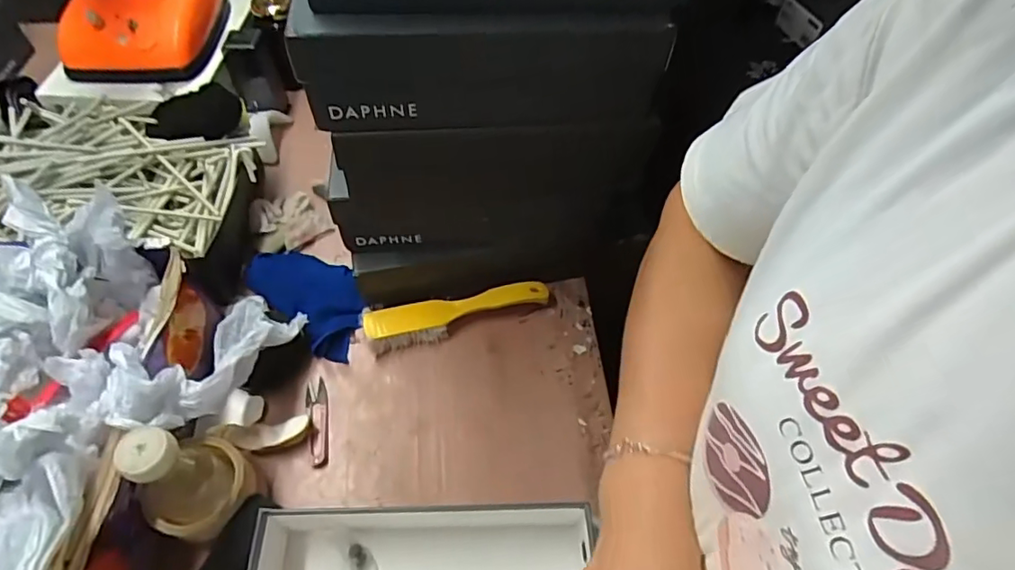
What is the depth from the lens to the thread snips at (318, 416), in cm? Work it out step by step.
Opposite edges: (316, 377), (321, 468)
True size across the line of sight ≈ 10.2 cm
Size in the image = √((321 − 316)² + (468 − 377)²) = 91 px
Focal length ≈ 560 px
Distance = focal length × true size / size in the image = 560 × 10.2 / 91 = 62.8 cm
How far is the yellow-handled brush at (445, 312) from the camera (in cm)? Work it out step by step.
Opposite edges: (364, 335), (550, 290)
True size across the line of sight ≈ 23.5 cm
Size in the image = √((550 − 364)² + (335 − 290)²) = 191 px
Distance = focal length × true size / size in the image = 560 × 23.5 / 191 = 68.9 cm
